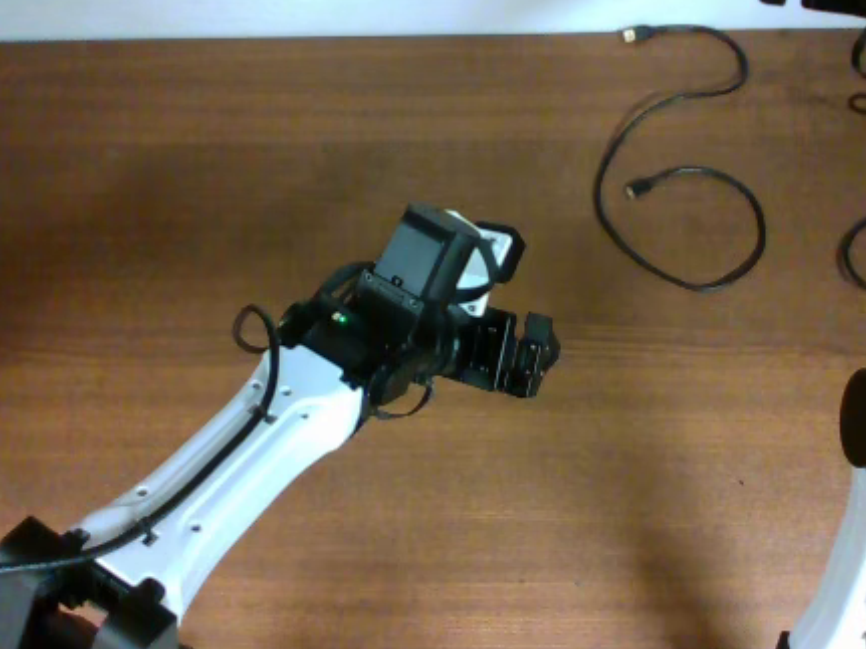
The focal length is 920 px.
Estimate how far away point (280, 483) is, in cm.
52.0
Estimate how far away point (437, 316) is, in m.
0.679
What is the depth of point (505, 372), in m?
0.715
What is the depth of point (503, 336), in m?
0.707
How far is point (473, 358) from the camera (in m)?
0.718
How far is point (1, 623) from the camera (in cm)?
43.2
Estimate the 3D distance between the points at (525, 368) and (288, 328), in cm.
22.4
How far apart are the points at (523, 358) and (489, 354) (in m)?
0.028
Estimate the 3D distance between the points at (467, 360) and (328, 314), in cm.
16.3
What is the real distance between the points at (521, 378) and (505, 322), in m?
0.048
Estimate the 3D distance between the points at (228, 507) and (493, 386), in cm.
28.5
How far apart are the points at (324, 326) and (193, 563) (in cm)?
17.6
